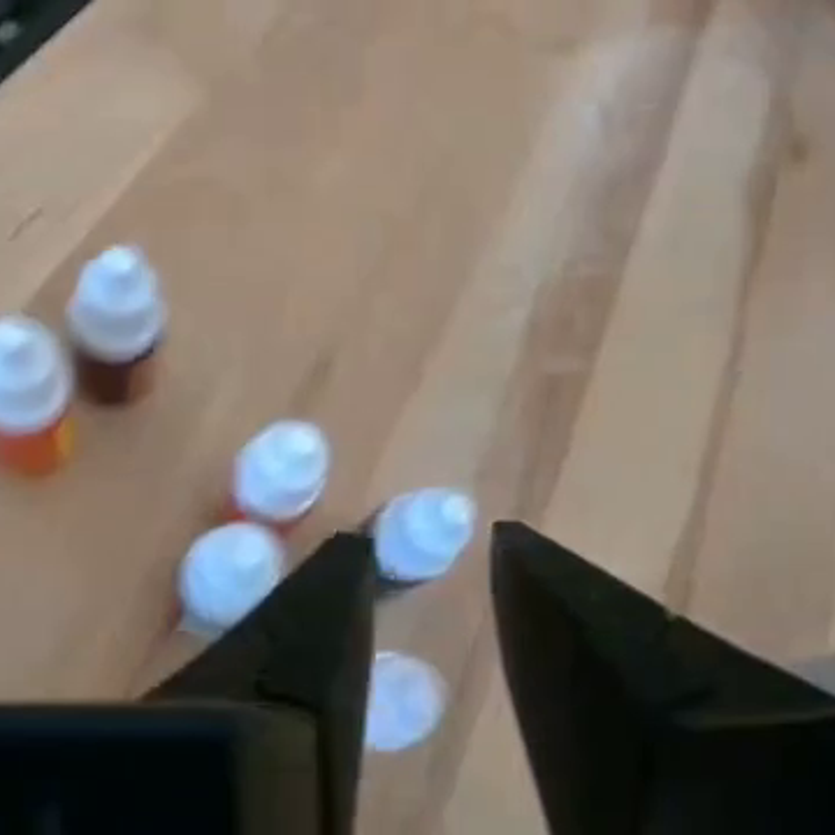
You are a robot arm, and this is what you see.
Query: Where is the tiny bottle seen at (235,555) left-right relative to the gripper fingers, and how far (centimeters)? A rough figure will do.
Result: left by 3 cm
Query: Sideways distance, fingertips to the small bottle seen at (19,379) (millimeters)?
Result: left by 71 mm
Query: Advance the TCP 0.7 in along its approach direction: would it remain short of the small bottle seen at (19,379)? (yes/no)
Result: yes
